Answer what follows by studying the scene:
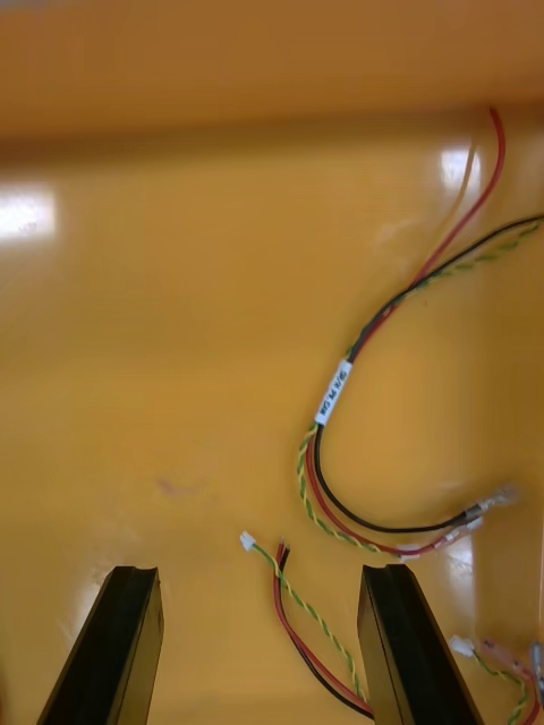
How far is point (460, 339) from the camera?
6.28 inches

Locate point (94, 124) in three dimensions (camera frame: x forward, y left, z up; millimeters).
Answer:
(140, 53, 75)

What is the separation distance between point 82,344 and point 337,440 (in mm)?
98

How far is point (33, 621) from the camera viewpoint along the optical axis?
0.18 m

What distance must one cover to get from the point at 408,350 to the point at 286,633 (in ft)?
0.41

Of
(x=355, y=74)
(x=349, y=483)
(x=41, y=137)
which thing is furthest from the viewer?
(x=349, y=483)

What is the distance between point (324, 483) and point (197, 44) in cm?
14.1

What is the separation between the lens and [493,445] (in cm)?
16.8

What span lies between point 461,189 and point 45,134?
0.454 ft

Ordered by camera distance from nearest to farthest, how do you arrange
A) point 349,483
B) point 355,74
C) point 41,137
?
point 355,74
point 41,137
point 349,483

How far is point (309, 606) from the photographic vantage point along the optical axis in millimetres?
179

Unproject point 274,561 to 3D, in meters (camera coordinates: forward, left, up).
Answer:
(0.173, -0.005, -0.077)

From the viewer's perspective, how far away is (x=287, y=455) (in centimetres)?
16.7

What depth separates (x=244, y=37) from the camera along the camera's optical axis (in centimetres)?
10.1

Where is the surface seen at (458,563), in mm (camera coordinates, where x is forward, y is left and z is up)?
(176, -78, -80)

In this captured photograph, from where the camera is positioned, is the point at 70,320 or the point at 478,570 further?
the point at 478,570

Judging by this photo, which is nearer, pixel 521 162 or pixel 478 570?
pixel 521 162

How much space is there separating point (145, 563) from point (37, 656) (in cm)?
6.3

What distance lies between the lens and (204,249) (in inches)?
5.98

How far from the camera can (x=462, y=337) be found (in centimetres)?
15.9

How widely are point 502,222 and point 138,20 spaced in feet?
0.41

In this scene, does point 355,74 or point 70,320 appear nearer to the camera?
point 355,74

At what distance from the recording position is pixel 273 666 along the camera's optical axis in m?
0.18
